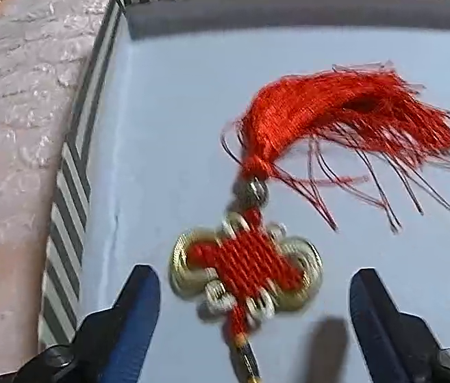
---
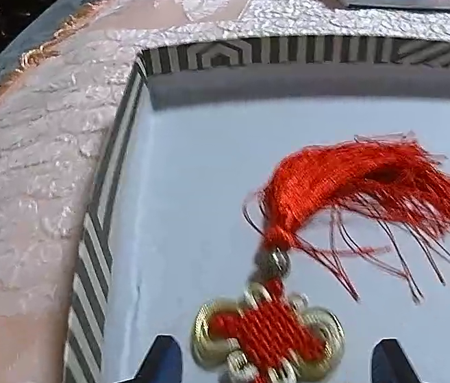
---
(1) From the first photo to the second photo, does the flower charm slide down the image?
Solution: yes
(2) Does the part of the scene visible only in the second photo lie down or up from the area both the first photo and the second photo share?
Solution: up
